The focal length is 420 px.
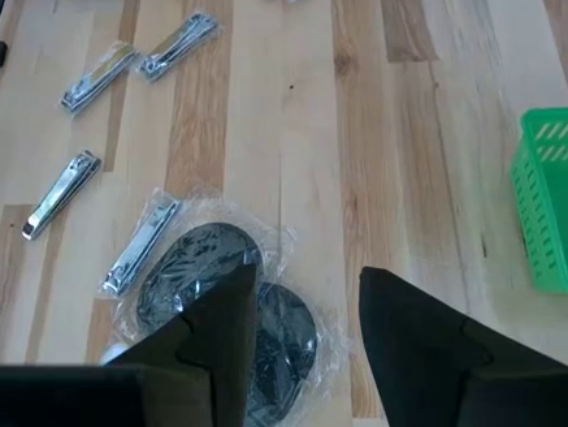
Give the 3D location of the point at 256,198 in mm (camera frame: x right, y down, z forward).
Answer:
(-21, -11, 314)

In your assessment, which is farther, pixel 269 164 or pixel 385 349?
pixel 269 164

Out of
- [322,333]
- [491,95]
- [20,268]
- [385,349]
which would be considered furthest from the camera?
[491,95]

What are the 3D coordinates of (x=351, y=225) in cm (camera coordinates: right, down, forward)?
(4.7, 0.9, 30.2)

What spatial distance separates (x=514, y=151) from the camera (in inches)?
12.30

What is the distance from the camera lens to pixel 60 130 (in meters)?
0.348

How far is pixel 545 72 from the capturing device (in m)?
0.333

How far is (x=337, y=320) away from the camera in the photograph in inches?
11.01

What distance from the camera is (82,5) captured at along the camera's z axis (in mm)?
395

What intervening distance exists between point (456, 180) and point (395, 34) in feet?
0.456

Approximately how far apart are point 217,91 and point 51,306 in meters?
0.208

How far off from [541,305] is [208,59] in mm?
311

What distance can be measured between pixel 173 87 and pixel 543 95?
11.56 inches

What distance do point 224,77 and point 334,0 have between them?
123mm

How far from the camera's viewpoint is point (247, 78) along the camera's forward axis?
352 millimetres

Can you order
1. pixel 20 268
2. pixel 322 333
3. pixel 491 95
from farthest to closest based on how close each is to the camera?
pixel 491 95 > pixel 20 268 > pixel 322 333

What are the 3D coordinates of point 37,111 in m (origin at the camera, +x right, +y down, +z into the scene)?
(-0.215, -0.089, 0.356)

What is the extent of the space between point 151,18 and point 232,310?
0.381 metres

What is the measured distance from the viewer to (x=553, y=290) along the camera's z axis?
251 mm

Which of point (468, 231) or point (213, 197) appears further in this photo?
point (213, 197)

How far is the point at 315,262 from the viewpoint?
0.294m

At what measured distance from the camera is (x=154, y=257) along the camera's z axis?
0.301m

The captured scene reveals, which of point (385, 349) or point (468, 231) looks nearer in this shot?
point (385, 349)
